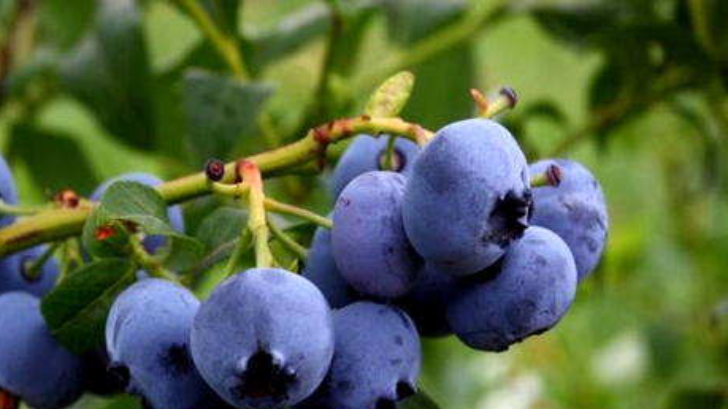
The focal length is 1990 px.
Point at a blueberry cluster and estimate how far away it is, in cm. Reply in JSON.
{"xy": [289, 324], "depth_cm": 19.9}
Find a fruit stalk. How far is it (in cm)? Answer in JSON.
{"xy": [75, 221], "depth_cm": 22.3}
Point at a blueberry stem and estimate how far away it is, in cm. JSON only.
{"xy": [257, 213], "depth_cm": 20.9}
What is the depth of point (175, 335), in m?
0.211
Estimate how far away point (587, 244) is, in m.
0.224
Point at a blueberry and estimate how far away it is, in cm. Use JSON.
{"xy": [467, 197], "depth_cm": 20.3}
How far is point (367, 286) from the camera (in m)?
0.212
